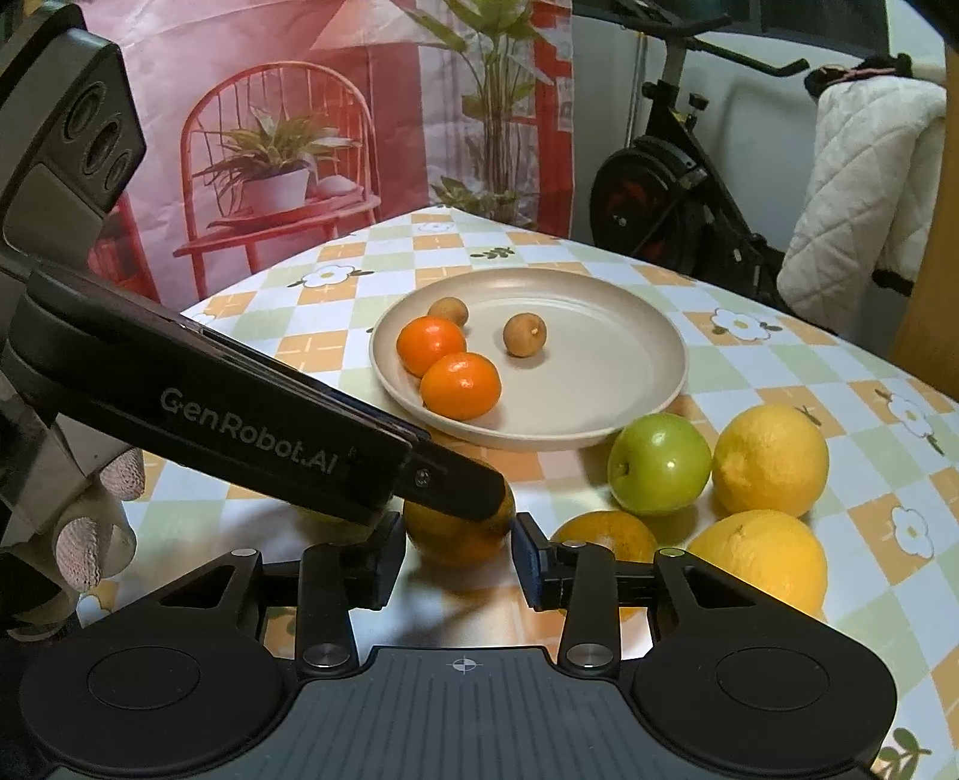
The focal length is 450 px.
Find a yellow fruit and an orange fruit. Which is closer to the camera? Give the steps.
Yellow fruit: pixel (771, 456), depth ~ 15.2 cm
Orange fruit: pixel (424, 339), depth ~ 25.4 cm
Compare the depths: 15.2 < 25.4
Closer: yellow fruit
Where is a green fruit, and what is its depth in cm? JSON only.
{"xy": [660, 461], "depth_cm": 17.0}
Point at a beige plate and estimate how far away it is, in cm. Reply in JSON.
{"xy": [611, 364], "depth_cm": 27.4}
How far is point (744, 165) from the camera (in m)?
0.98
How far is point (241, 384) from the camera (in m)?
0.07
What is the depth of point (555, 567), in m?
0.10
